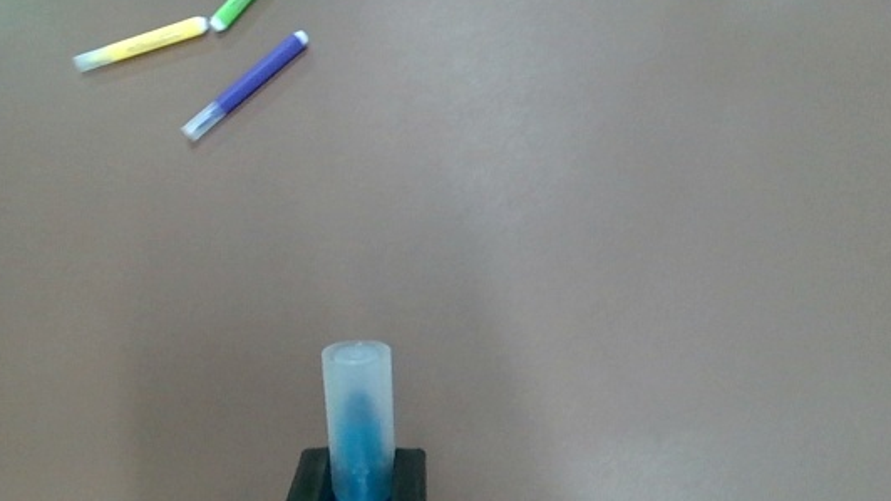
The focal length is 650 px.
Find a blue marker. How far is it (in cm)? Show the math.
Pixel: (292, 46)
Edges: (186, 137), (305, 36)
Span in pixels = √((305 − 186)² + (137 − 36)²) = 156 px
Physical span ≈ 13.3 cm
Distance = focal length × physical span ÷ span in pixels = 650 × 13.3 ÷ 156 = 55.4 cm
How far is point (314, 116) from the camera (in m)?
0.54
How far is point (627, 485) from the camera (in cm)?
37.6
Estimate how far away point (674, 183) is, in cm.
44.3
